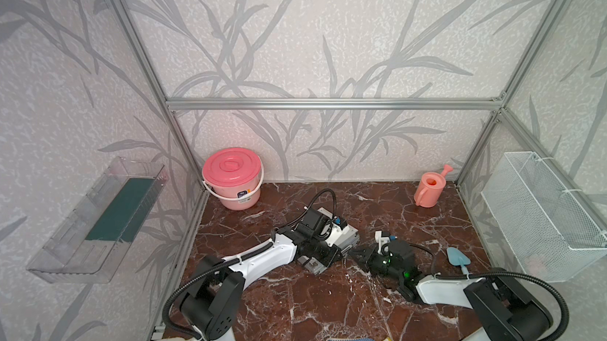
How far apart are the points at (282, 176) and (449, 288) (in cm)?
87.5
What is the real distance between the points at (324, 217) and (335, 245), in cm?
11.7
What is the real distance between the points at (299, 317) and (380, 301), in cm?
26.9
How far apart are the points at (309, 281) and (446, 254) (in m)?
0.513
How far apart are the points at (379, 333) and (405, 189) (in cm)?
64.1
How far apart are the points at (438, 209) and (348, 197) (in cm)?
37.9
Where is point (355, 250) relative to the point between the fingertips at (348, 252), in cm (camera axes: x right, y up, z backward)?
2.0, 1.0, 1.9
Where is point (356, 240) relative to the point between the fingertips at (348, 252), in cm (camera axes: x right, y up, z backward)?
3.2, 3.4, -5.0
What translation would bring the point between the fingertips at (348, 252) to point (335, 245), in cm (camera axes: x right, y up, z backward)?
-4.7, 3.5, 8.3
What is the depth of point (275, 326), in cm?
84.0
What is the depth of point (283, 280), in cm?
93.8
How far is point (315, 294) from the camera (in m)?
0.905
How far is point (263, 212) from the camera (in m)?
1.132
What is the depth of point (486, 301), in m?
0.473
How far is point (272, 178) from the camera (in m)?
1.267
